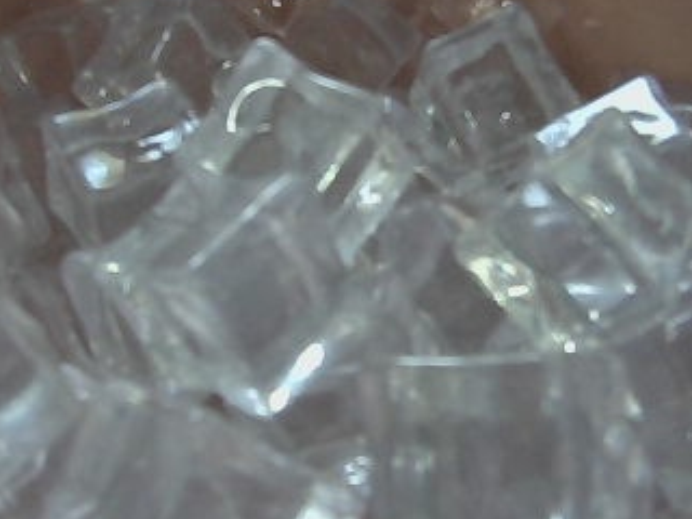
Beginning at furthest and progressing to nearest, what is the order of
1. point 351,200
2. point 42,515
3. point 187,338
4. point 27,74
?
point 27,74
point 351,200
point 187,338
point 42,515

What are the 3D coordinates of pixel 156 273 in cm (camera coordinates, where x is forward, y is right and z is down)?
(14.8, -2.8, 0.2)

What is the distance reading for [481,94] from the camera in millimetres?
198

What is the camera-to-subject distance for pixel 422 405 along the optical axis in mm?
129

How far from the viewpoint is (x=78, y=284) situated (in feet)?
0.51

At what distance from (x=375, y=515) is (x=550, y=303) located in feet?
0.15

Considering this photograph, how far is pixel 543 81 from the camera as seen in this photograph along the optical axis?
0.660ft

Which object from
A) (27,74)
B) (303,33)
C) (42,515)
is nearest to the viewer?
(42,515)

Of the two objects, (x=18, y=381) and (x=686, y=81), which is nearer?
(x=18, y=381)

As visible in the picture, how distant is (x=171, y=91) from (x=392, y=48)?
5.1cm

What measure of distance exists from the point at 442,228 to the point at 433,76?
47 mm

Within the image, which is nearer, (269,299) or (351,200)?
(269,299)

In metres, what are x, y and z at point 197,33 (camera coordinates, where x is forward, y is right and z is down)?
(0.208, -0.031, -0.047)

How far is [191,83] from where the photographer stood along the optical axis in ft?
0.67

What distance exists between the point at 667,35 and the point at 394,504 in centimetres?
14.1

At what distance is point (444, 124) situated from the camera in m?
0.19

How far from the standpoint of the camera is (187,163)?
0.18 metres

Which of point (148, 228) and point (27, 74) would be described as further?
point (27, 74)

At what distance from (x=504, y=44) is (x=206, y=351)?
9.6 centimetres

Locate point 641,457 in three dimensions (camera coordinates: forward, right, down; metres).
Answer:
(0.132, 0.038, 0.026)

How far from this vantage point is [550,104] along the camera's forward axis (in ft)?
0.66

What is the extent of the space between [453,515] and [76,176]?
0.10 metres

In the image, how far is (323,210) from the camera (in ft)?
0.54
